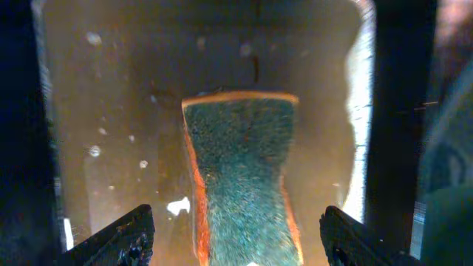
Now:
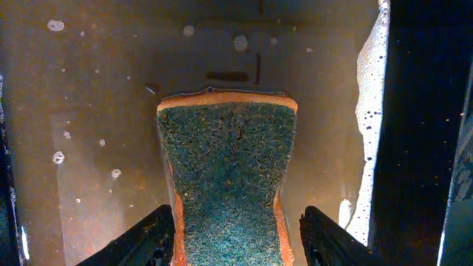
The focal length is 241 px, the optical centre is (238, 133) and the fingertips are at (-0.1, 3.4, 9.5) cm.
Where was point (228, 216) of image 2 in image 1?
[242, 195]
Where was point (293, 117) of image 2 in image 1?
[293, 109]
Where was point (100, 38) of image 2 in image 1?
[128, 48]
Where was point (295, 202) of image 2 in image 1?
[298, 184]
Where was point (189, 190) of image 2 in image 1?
[211, 171]
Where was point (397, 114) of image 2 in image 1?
[384, 106]
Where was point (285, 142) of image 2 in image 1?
[288, 129]
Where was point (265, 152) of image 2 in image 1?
[272, 139]
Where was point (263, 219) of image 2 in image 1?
[272, 195]
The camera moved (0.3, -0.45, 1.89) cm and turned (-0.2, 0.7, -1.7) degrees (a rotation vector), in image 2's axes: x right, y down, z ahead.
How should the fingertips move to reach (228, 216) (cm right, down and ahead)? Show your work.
Same point in image 1: (242, 195)
Lens distortion: small
Corrected for the turn = (242, 195) rotated by (0.2, -0.7, 1.7) degrees = (237, 194)
Disparity in y = 194 - 216 = -22 px
Pixels from centre = 194 - 133 = 61 px
Depth = (focal length * move down - pixels from centre * move ahead) / disparity = (241 * (-0.45) - 61 * 1.89) / (-22) = (-108.45 - 115.29) / (-22) = -223.74 / (-22) = 10.2 cm
Right of the camera = (x - centre x) * depth / focal length = (228 - 238) * 10.2 / 241 = -0.4 cm
Down from the camera = (y - centre y) * depth / focal length = (216 - 133) * 10.2 / 241 = 3.5 cm
Offset = (right, down, depth) - fingertips = (-0.4, 3.5, 10.2) - (-0.1, 3.4, 9.5) = (-0.3, 0.1, 0.7) cm
Between the fingers? yes
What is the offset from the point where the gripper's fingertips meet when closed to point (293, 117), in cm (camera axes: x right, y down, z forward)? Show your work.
Same point in image 1: (293, 109)
Lens distortion: small
Corrected for the turn = (293, 109) rotated by (0.2, -0.7, 1.7) degrees = (291, 110)
Disparity in y = 110 - 117 = -7 px, too small to triangulate
Estimated depth ≈ 8.7 cm
Right of the camera = (x - centre x) * depth / focal length = (293 - 238) * 8.7 / 241 = 2.0 cm
Down from the camera = (y - centre y) * depth / focal length = (117 - 133) * 8.7 / 241 = -0.6 cm
Offset = (right, down, depth) - fingertips = (2.0, -0.6, 8.7) - (-0.1, 3.4, 9.5) = (2.1, -4.0, -0.8) cm
Between the fingers? no
